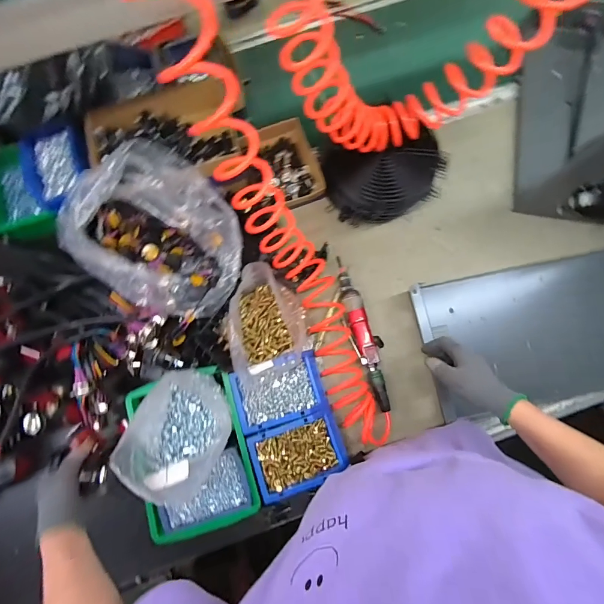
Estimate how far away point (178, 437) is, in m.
0.492
